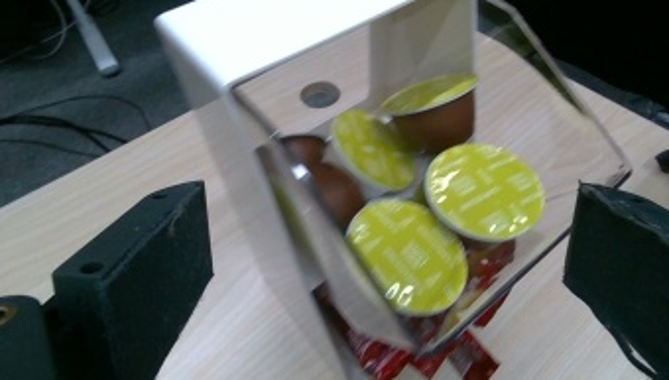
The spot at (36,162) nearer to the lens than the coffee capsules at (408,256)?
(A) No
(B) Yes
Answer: (A)
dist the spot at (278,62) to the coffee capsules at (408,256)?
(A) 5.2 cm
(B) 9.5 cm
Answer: (B)
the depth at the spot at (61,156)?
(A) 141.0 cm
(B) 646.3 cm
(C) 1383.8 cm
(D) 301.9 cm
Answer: (A)
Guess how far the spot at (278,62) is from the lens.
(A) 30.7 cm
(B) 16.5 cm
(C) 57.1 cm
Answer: (B)
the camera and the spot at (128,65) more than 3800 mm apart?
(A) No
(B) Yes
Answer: (A)
